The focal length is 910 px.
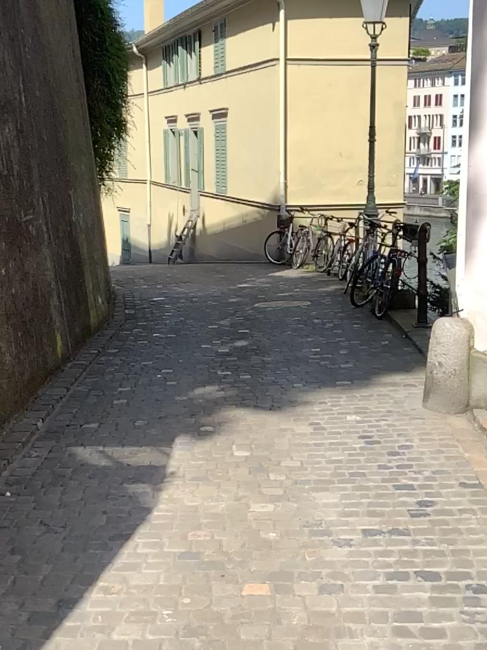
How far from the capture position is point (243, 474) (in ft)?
14.6

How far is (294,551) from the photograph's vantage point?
3.50m

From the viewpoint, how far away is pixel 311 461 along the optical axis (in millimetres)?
4644

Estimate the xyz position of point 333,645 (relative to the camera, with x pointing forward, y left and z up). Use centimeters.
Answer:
(278, -27, -98)

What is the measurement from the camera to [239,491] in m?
4.20

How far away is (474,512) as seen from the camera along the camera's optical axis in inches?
152

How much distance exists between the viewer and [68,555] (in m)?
3.49

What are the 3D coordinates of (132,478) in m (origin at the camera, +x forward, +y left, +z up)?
(4.38, 0.53, -0.73)

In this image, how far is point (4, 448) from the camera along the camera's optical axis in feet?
15.7

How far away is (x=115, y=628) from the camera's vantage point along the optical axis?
2913 millimetres

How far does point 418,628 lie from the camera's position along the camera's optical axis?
9.43 feet

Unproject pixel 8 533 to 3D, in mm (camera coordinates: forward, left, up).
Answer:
(3722, 951, -847)
